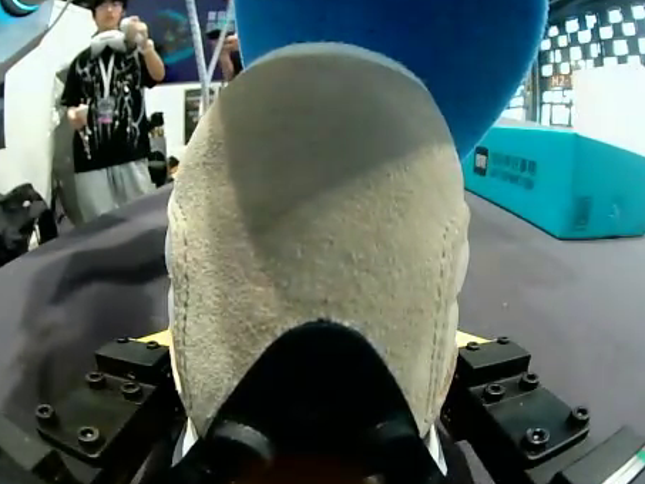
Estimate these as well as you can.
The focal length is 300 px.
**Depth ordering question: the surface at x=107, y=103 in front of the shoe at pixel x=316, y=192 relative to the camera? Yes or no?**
no

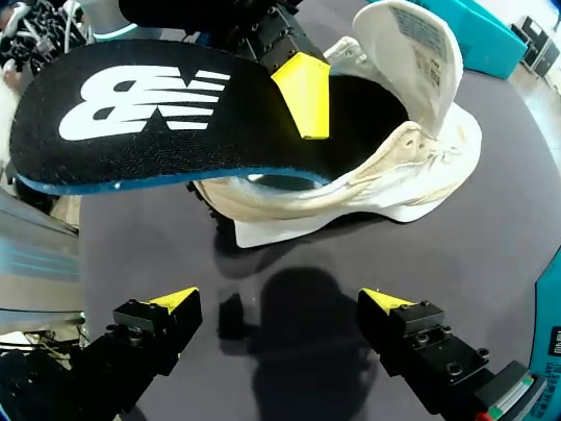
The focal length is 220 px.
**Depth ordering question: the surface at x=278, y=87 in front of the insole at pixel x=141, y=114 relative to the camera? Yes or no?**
no

